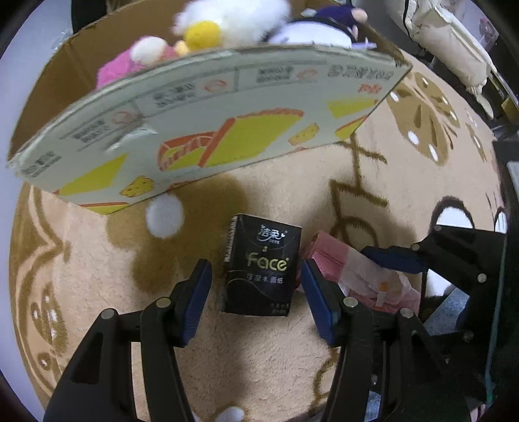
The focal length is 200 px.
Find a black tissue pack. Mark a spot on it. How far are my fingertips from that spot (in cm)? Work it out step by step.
Where the fingertips would meet: at (256, 264), depth ~ 13.1 cm
Black tissue pack: at (262, 266), depth ~ 12.3 cm
Forward = object depth - fingertip depth = 12.3 - 13.1 = -0.8 cm
Right of the fingertips ~ 0.4 cm
Down from the fingertips ~ -0.1 cm
Distance = sqrt(forward**2 + right**2 + down**2) = sqrt((-0.8)**2 + 0.4**2 + (-0.1)**2) = 0.9 cm
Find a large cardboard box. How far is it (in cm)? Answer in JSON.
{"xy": [211, 129], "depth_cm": 9.5}
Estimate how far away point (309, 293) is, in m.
0.10
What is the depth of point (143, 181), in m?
0.12
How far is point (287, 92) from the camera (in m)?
0.09
